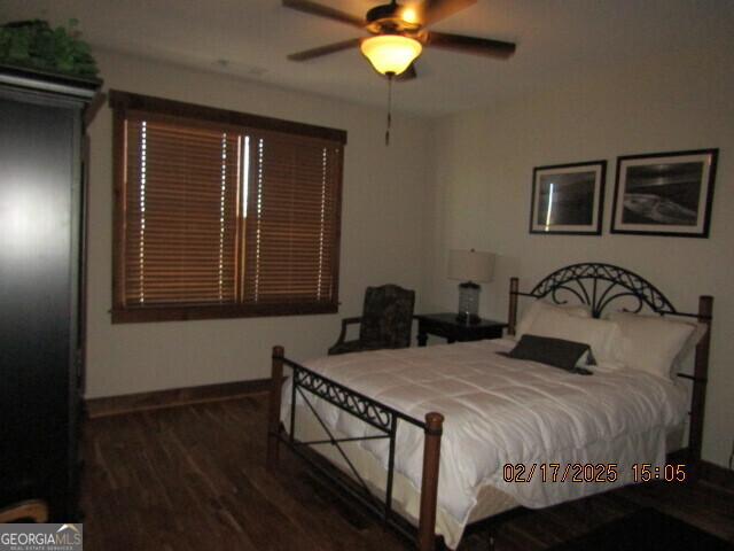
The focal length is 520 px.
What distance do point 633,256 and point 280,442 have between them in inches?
107

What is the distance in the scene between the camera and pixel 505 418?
7.52 feet

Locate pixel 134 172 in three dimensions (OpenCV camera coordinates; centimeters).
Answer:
(-175, -77, 396)

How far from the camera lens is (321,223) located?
4.89 metres

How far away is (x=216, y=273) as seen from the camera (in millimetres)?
4379

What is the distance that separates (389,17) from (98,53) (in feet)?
8.25

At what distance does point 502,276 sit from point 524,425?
8.31 ft

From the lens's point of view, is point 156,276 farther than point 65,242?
Yes

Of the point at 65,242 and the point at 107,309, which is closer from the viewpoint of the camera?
the point at 65,242

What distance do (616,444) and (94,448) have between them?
10.2 feet

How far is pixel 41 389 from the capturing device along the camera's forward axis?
1729mm

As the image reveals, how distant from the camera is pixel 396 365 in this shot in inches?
120

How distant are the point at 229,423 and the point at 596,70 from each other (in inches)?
147

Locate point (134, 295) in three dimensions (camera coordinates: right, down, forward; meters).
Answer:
(-1.79, 0.15, 4.05)

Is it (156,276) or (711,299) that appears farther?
(156,276)

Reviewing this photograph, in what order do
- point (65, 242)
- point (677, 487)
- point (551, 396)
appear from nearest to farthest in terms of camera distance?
point (65, 242) → point (551, 396) → point (677, 487)

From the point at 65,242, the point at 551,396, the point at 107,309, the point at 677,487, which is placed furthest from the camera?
the point at 107,309

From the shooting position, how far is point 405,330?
464cm

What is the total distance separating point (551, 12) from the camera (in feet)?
9.37

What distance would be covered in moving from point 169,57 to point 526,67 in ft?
8.62

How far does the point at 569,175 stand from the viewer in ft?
13.5

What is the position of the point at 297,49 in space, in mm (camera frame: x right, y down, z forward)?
(-478, -1551, 3611)

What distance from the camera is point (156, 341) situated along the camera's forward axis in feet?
13.8
